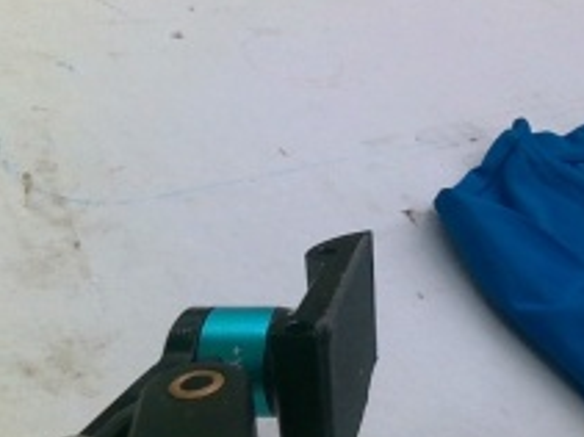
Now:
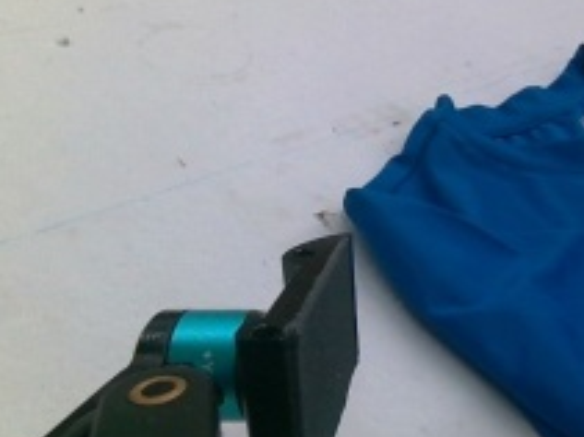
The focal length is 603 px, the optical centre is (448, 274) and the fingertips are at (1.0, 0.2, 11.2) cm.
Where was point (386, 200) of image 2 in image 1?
[476, 202]
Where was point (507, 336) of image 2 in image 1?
out of view
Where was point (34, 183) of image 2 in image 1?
[155, 155]
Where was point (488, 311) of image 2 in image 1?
[568, 311]
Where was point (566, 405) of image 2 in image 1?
out of view
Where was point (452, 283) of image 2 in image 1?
[535, 283]
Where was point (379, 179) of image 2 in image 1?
[461, 187]
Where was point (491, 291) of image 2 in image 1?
[568, 295]
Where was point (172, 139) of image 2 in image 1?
[274, 131]
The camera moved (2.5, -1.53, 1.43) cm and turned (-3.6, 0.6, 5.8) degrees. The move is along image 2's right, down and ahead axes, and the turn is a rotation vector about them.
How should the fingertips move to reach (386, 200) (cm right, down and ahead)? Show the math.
In image 1: (476, 202)
Lens distortion: small
Corrected for the turn = (476, 202) rotated by (3.6, -0.6, -5.8) degrees = (461, 161)
Disparity in x = 461 - 386 = 75 px
Pixels from centre = 461 - 448 = 13 px
Depth = (focal length * move right - pixels from centre * move ahead) / disparity = (603 * 2.5 - 13 * 1.43) / 75 = (1507.5 - 18.59) / 75 = 1488.91 / 75 = 19.9 cm
Right of the camera = (x - centre x) * depth / focal length = (386 - 448) * 19.9 / 603 = -2.0 cm
Down from the camera = (y - centre y) * depth / focal length = (200 - 274) * 19.9 / 603 = -2.4 cm
Offset = (right, down, depth) - fingertips = (-2.0, -2.4, 19.9) - (1.0, 0.2, 11.2) = (-3.0, -2.6, 8.7) cm
Between the fingers? no
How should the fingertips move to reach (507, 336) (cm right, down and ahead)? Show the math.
In image 1: out of view, so can't triangulate
Estimated depth ≈ 17.8 cm
Right of the camera = (x - centre x) * depth / focal length = (507 - 448) * 17.8 / 603 = 1.7 cm
Down from the camera = (y - centre y) * depth / focal length = (336 - 274) * 17.8 / 603 = 1.8 cm
Offset = (right, down, depth) - fingertips = (1.7, 1.8, 17.8) - (1.0, 0.2, 11.2) = (0.7, 1.6, 6.6) cm
Between the fingers? no
